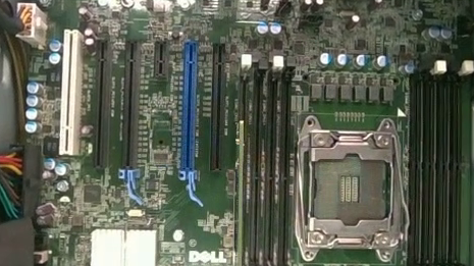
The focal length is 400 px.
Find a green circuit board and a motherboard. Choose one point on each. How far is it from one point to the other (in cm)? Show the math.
Green circuit board: pixel (183, 244), depth ≈ 28.4 cm
Motherboard: pixel (235, 133), depth ≈ 28.7 cm
Difference across the image ≈ 8.7 cm
Depth difference = 28.7 − 28.4 = 0.3 cm
Straight-line distance = √(difference across the image² + depth difference²) = √(8.7² + 0.3²) = 8.7 cm
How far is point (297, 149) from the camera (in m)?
0.285
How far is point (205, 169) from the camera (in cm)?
28.6
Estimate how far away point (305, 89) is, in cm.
28.9
